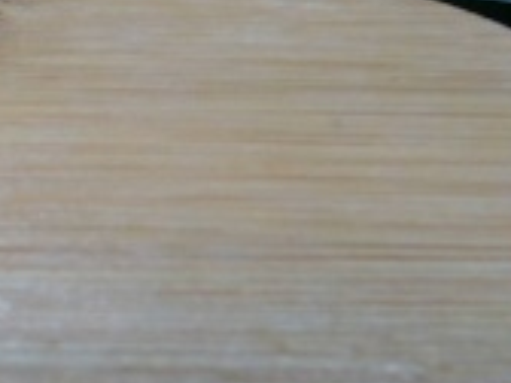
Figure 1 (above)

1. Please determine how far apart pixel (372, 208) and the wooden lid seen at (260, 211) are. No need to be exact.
0.01 m
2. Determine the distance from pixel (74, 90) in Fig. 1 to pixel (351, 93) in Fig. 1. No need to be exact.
0.03 m
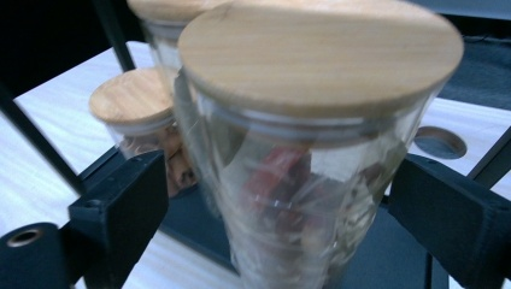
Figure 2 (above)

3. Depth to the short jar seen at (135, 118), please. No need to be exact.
0.16 m
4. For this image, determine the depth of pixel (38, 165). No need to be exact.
0.28 m
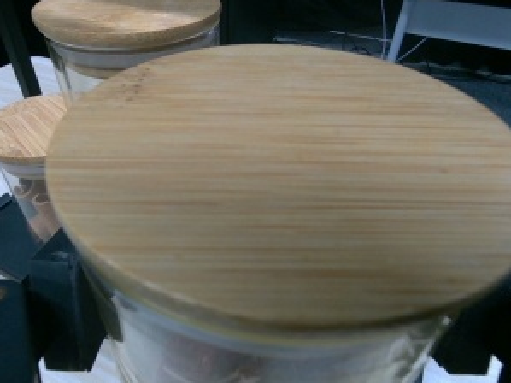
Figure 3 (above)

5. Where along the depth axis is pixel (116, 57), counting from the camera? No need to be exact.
0.11 m
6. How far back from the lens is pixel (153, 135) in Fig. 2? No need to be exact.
0.17 m
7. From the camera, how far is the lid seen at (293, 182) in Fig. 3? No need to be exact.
0.06 m
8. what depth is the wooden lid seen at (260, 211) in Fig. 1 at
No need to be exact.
0.06 m
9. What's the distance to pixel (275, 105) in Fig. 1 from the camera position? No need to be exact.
0.08 m
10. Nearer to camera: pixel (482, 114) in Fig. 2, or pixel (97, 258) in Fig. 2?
pixel (97, 258) in Fig. 2
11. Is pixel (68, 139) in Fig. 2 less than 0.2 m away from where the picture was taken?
no
